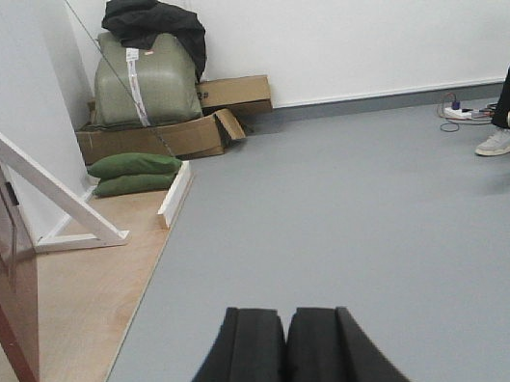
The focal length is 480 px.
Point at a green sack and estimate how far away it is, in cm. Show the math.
Location: (114, 166)
Edge pixels: (87, 168), (180, 160)
Size in the image = sqrt((180 - 87)**2 + (168 - 160)**2) = 93 px
Actual size ~ 47.5 cm
Depth = focal length * actual size / size in the image = 480 * 47.5 / 93 = 245.2 cm
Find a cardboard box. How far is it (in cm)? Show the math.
Location: (246, 95)
Edge pixels: (232, 78), (236, 115)
Size in the image = sqrt((236 - 232)**2 + (115 - 78)**2) = 37 px
Actual size ~ 23.7 cm
Depth = focal length * actual size / size in the image = 480 * 23.7 / 37 = 307.5 cm
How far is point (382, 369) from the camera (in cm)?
10.4
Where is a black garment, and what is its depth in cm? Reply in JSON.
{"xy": [135, 21], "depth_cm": 285.5}
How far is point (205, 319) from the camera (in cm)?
156.8
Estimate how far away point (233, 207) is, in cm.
229.5
